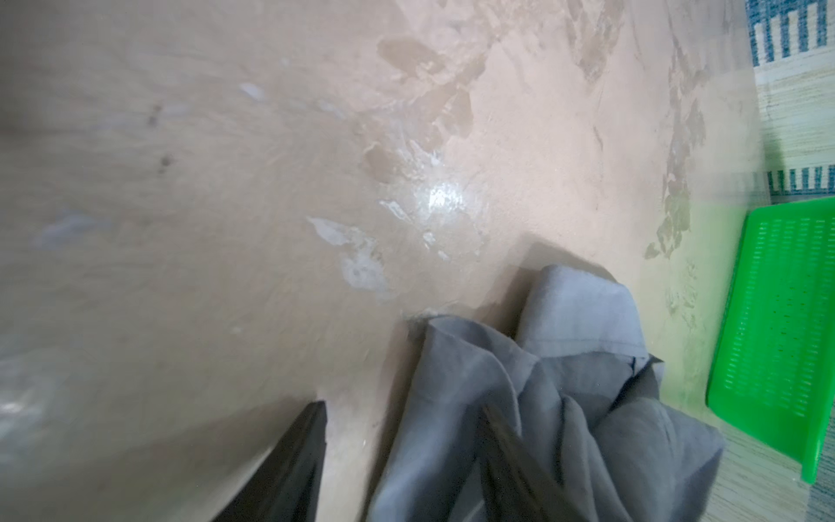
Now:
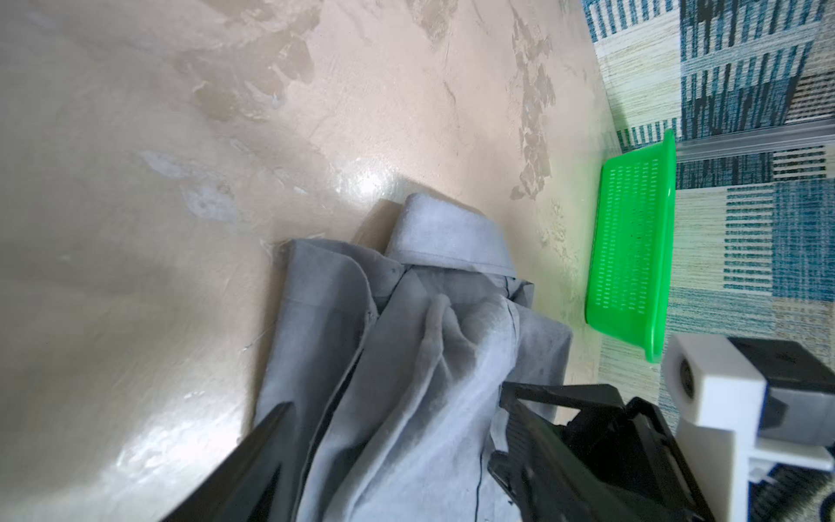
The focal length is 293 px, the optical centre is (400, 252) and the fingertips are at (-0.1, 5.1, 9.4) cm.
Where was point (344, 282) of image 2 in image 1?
[482, 382]
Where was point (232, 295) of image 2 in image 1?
[369, 369]
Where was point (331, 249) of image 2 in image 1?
[471, 340]
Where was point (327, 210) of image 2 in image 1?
[464, 276]
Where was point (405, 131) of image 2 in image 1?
[549, 185]
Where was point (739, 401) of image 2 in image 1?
out of view
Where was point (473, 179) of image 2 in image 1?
[609, 237]
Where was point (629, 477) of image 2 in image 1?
out of view
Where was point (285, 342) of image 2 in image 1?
[410, 445]
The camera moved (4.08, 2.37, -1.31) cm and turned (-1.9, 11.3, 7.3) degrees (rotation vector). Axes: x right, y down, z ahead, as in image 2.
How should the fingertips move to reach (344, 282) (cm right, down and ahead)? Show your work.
In image 1: (482, 382)
Lens distortion: small
With the camera's turn undone = (482, 382) rotated by (1.9, -11.3, -7.3) degrees = (436, 359)
Disparity in x = 436 − 344 = 92 px
Pixels from centre = 436 − 400 = 36 px
Depth = (focal length × move right − pixels from centre × move ahead) / disparity = (293 × 4.08 − 36 × (-1.31)) / 92 = (1195.44 − (-47.16)) / 92 = 1242.6 / 92 = 13.5 cm
Right of the camera = (x − centre x) × depth / focal length = (344 − 400) × 13.5 / 293 = -2.6 cm
Down from the camera = (y − centre y) × depth / focal length = (282 − 252) × 13.5 / 293 = 1.4 cm
Offset = (right, down, depth) − fingertips = (-2.6, 1.4, 13.5) − (-0.1, 5.1, 9.4) = (-2.5, -3.7, 4.1) cm
Between the fingers? no
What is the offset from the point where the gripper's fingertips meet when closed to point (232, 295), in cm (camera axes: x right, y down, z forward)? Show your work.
In image 1: (369, 369)
Lens distortion: small
With the camera's turn undone = (369, 369) rotated by (1.9, -11.3, -7.3) degrees = (325, 369)
Disparity in x = 325 − 232 = 93 px
Pixels from centre = 325 − 400 = -75 px
Depth = (focal length × move right − pixels from centre × move ahead) / disparity = (293 × 4.08 − (-75) × (-1.31)) / 93 = (1195.44 − 98.25) / 93 = 1097.19 / 93 = 11.8 cm
Right of the camera = (x − centre x) × depth / focal length = (232 − 400) × 11.8 / 293 = -6.8 cm
Down from the camera = (y − centre y) × depth / focal length = (295 − 252) × 11.8 / 293 = 1.7 cm
Offset = (right, down, depth) − fingertips = (-6.8, 1.7, 11.8) − (-0.1, 5.1, 9.4) = (-6.7, -3.4, 2.4) cm
Between the fingers? no
